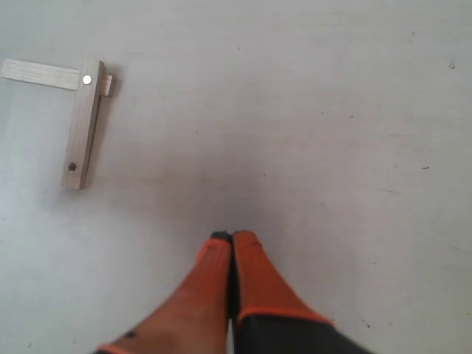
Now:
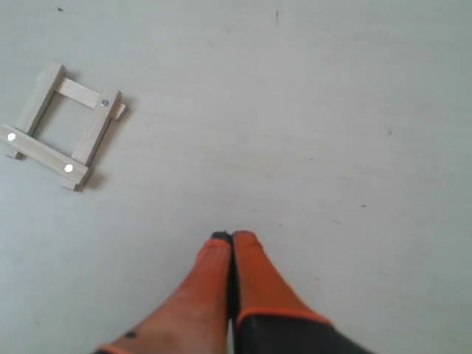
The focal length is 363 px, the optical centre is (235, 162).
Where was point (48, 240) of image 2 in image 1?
[64, 249]
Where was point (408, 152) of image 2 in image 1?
out of view
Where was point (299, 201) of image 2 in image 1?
[340, 168]
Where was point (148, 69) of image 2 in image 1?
[130, 24]
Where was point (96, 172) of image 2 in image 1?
[98, 165]
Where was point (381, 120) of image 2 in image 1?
[438, 43]
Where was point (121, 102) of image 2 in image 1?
[106, 73]
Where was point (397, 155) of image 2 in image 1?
[462, 90]
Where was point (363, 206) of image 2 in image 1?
[423, 162]
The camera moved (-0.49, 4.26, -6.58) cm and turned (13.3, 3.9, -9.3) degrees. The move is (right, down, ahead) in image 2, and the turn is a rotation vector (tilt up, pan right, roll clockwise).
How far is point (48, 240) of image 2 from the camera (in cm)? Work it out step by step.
Same point in image 1: (64, 249)
Lens distortion: small
With the camera's turn undone = (64, 249) rotated by (-13.3, -3.9, 9.3) degrees = (-4, 314)
Shift in y = 314 - 240 = 74 px
Pixels from centre = 314 - 162 = 152 px
Depth = (focal length * move down - pixels from centre * move ahead) / shift = (363 * 4.26 - 152 * (-6.58)) / 74 = (1546.38 - (-1000.16)) / 74 = 2546.54 / 74 = 34.4 cm
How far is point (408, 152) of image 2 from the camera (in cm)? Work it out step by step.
Same point in image 1: out of view, so can't triangulate
Depth: about 34.3 cm
